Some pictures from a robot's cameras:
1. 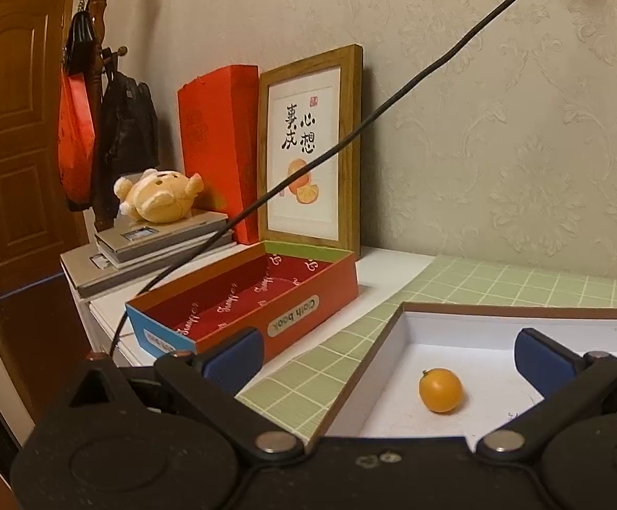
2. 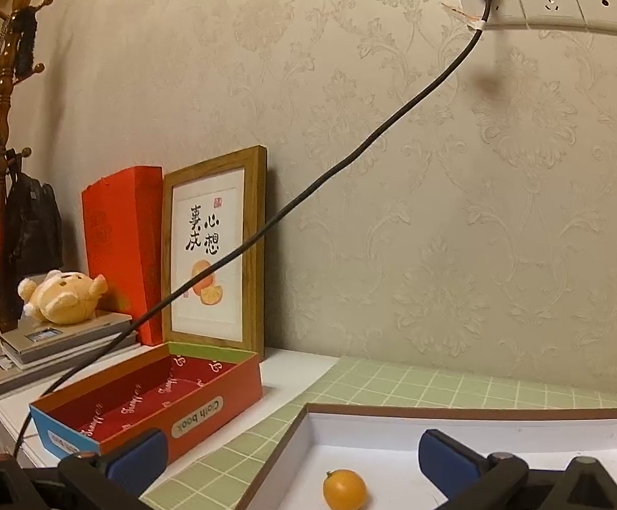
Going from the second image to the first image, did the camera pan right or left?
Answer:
left
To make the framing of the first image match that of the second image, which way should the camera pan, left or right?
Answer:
right
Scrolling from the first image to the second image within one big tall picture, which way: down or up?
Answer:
up
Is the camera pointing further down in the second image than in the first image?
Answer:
no
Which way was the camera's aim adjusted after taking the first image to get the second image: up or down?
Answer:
up
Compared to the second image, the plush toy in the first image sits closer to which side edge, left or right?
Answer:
right
